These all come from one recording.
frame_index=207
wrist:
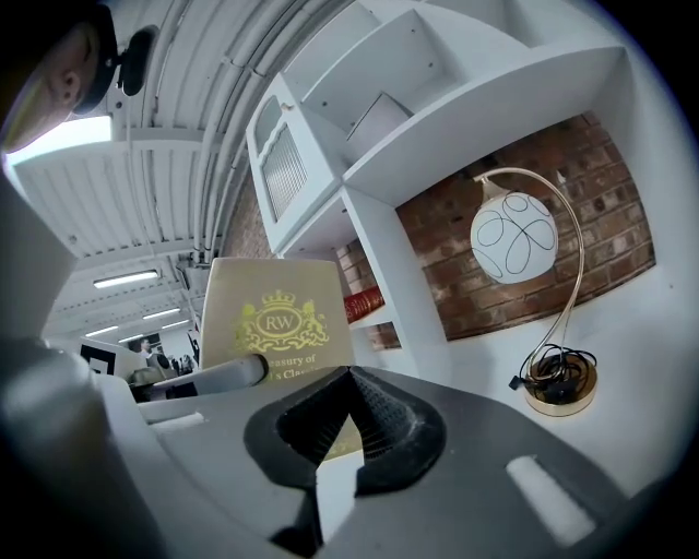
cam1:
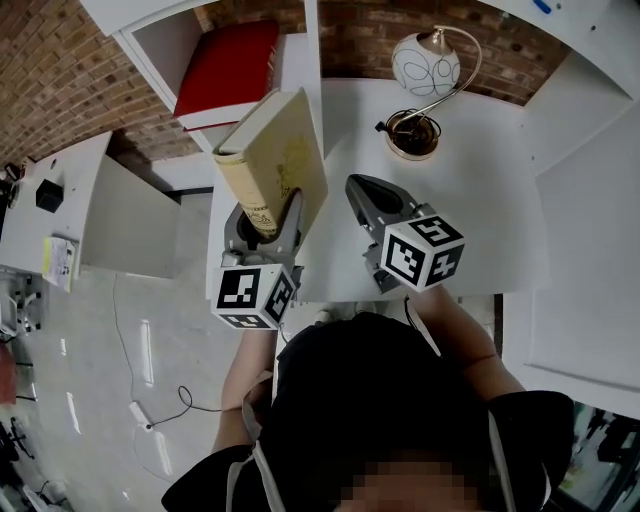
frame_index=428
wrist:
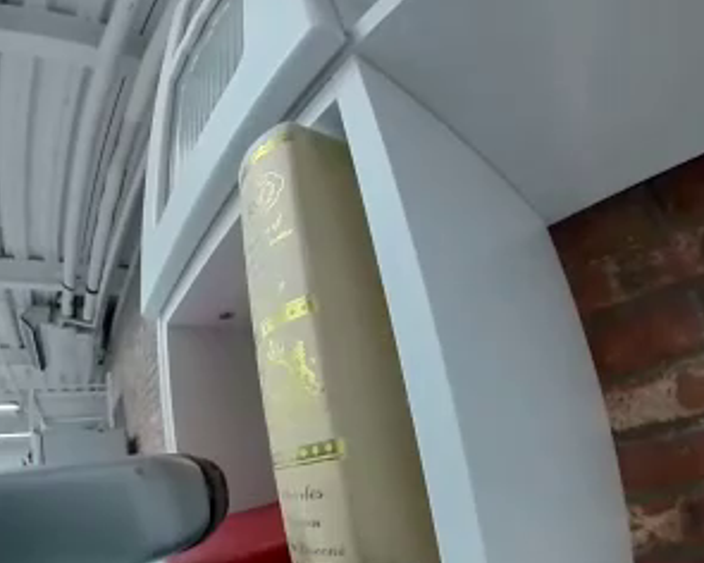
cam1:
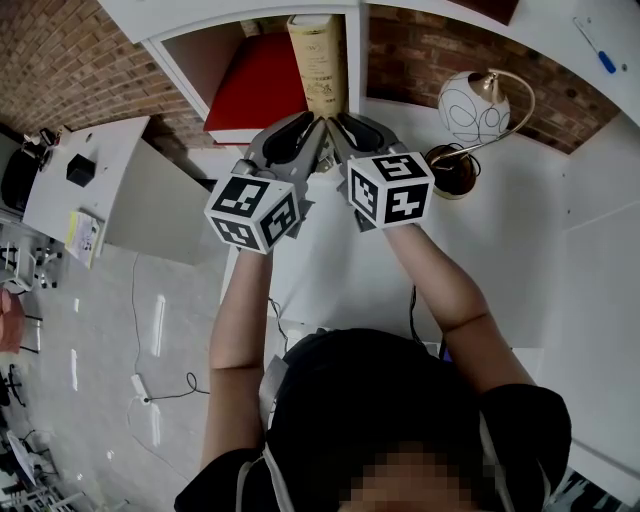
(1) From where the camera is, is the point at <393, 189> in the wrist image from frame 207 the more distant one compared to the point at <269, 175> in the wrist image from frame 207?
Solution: Nope.
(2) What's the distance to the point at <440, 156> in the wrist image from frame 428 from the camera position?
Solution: 16.9cm.
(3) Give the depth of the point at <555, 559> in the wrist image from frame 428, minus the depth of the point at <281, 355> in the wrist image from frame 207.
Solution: -3.9cm.
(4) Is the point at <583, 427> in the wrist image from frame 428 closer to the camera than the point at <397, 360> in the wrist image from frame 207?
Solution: Yep.
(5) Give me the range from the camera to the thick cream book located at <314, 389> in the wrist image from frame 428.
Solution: 11.3cm.
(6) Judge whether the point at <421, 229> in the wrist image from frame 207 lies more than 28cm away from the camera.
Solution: Yep.
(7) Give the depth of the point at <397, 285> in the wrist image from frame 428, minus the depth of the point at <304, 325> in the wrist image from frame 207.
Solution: -5.1cm.
